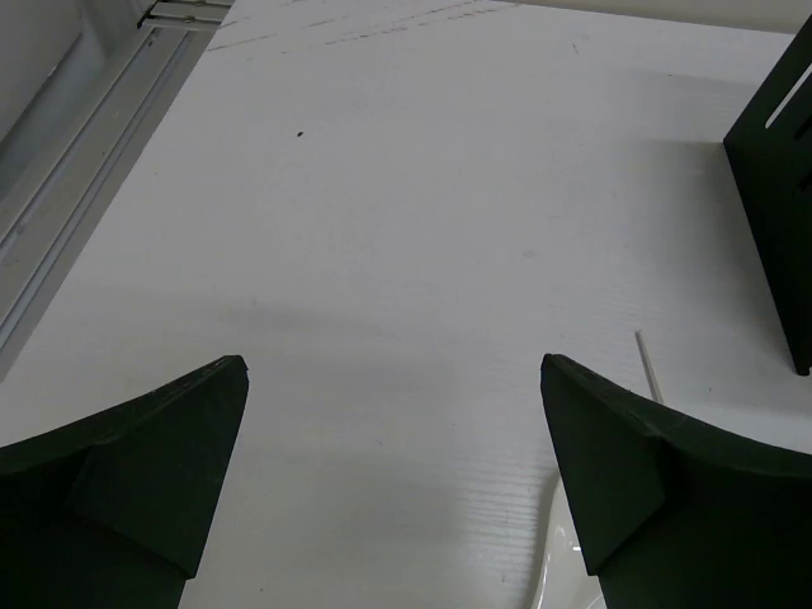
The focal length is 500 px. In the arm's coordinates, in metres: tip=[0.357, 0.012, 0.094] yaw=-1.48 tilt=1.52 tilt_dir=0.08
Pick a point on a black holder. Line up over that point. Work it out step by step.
Black holder: pixel (768, 145)
Going straight down, the gripper lands at: (387, 461)
Offset right in the image ≈ 0.231 m
Offset up in the image ≈ 0.185 m
Image right, in the arm's axes = (cos(yaw), sin(yaw)) = (cos(-1.48), sin(-1.48)) = (0.091, -0.996)
Image up, in the arm's axes = (-sin(yaw), cos(yaw)) = (0.996, 0.091)
Move = offset right × image right + offset up × image up = 0.231 × (0.091, -0.996) + 0.185 × (0.996, 0.091) = (0.205, -0.213) m
Goal = tip + move = (0.357, 0.012) + (0.205, -0.213) = (0.562, -0.201) m
Distance to move = √(0.205² + (-0.213)²) = 0.296 m
Lined up before the move (within 0.02 m)? 0.296 ≥ 0.02, so no
